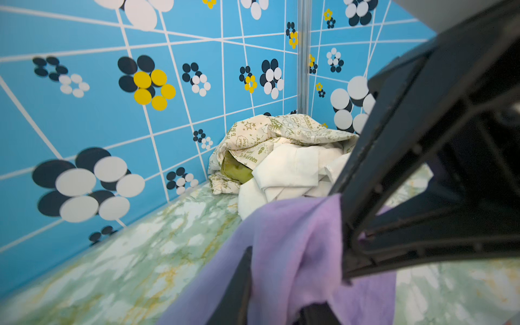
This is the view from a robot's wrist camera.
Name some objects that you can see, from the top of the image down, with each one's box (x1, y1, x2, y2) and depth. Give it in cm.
beige printed cloth: [208, 114, 358, 194], 53.6 cm
white cloth: [318, 142, 343, 170], 45.8 cm
white cloth: [252, 144, 319, 190], 44.9 cm
white cloth: [238, 177, 268, 220], 42.1 cm
white cloth: [264, 187, 313, 202], 41.9 cm

